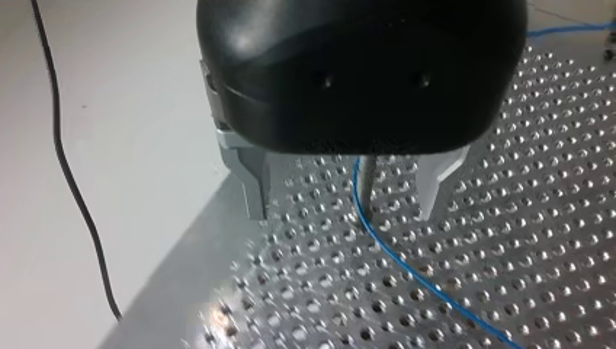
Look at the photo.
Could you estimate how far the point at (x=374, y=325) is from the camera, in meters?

It's roughly 0.297 m from the lens.

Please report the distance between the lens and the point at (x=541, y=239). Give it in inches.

13.0 in, roughly.

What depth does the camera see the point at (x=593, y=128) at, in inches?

Close to 15.2 in.

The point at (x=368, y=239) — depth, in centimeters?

Somewhere near 33.0 cm.

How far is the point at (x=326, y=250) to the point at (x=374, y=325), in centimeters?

Approximately 6.2 cm.

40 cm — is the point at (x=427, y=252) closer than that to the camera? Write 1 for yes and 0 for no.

1

